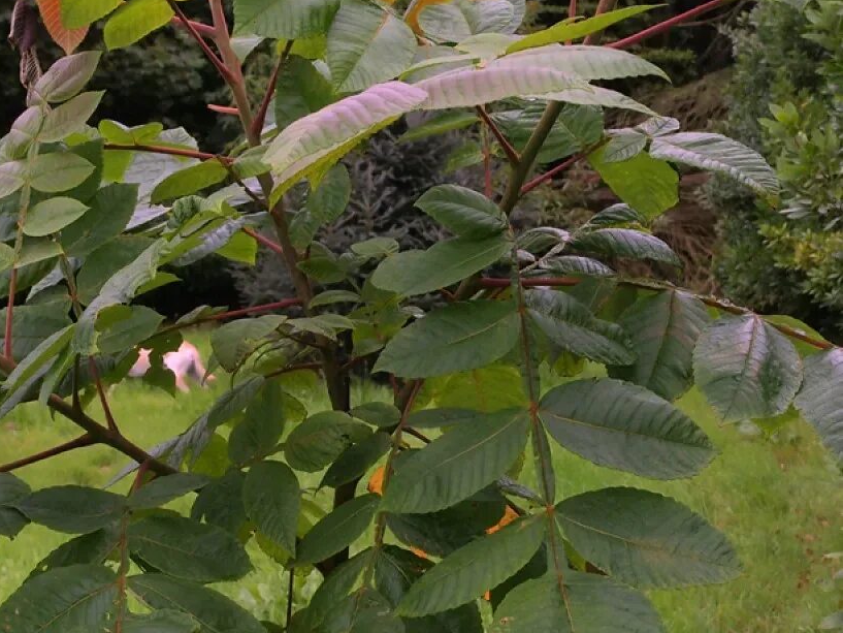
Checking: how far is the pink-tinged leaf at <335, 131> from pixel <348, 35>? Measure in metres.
They're about 0.19 m apart.

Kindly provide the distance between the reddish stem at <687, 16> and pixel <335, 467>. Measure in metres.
I get 0.48 m.

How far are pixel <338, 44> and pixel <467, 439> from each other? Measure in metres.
approx 0.31 m

